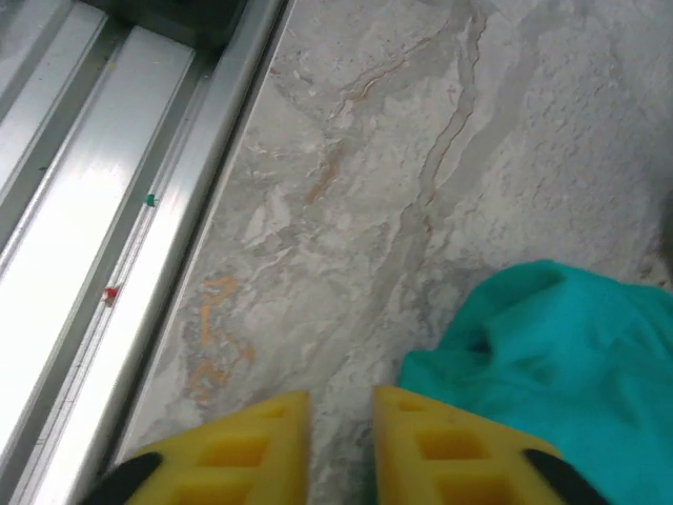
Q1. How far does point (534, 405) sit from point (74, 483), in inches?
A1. 4.6

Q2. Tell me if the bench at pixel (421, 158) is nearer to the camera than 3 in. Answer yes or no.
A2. No.

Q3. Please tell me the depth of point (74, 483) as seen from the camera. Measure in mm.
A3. 102

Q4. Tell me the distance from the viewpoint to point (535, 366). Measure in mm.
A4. 109

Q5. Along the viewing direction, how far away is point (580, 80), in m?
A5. 0.201

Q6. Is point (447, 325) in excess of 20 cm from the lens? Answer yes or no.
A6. No.

